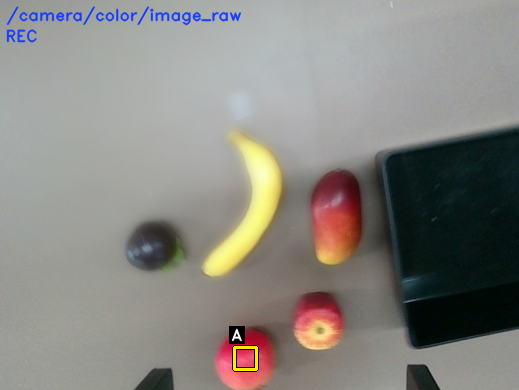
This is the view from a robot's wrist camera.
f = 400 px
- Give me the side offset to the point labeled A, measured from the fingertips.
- Left by 3.3 inches.
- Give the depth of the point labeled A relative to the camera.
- ~20.1 inches.
